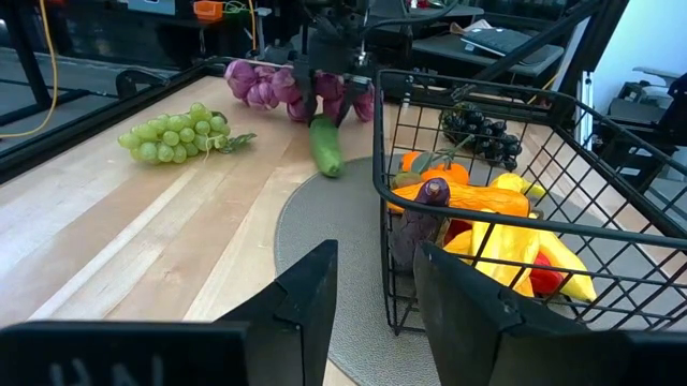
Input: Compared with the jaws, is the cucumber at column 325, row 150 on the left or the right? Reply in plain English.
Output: To center on the cucumber at column 325, row 150, the arm must translate left.
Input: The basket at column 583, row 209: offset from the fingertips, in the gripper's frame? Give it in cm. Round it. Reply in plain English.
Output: Measured from the fingertips in the gripper's frame, the basket at column 583, row 209 lies 26 centimeters right, 9 centimeters down and 27 centimeters forward.
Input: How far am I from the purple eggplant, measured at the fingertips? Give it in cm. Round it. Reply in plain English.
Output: Straight-line range from the fingertips to the purple eggplant: 16 centimeters.
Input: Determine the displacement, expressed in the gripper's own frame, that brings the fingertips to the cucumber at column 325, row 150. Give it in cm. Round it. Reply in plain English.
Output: In the end effector's frame, the offset from the fingertips to the cucumber at column 325, row 150 is 4 centimeters left, 4 centimeters down and 33 centimeters forward.
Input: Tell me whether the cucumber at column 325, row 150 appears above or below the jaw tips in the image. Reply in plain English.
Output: The cucumber at column 325, row 150 appears above the jaw tips in the image.
